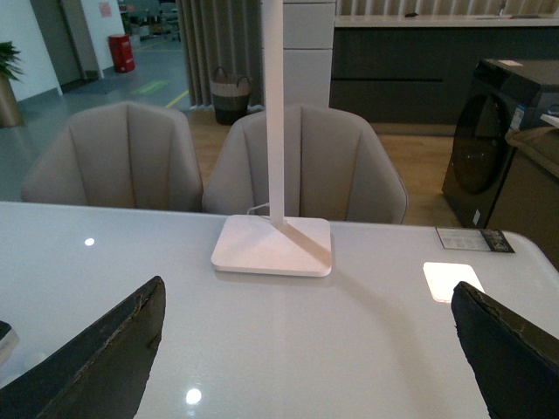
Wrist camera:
Looking through the camera, the surface at (122,188) is about 998 mm away.
The camera is separated from the surface at (195,348) by 504 mm.
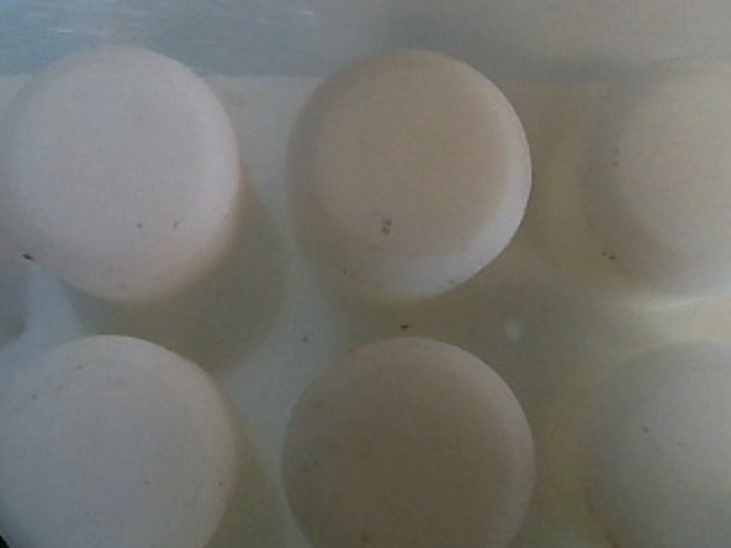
Looking through the camera, the surface at (367,370) is about 91 mm away.
The camera is separated from the surface at (324,379) by 91 mm.
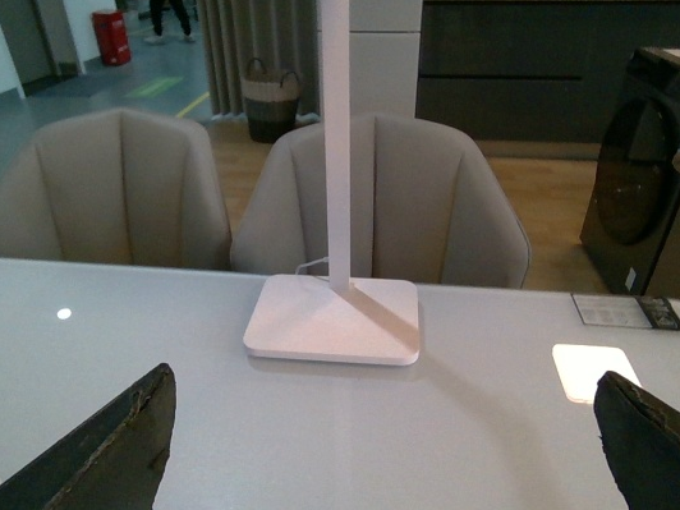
Looking through the camera, the surface at (371,487) is about 482 mm away.
The camera is separated from the surface at (482,174) by 882 mm.
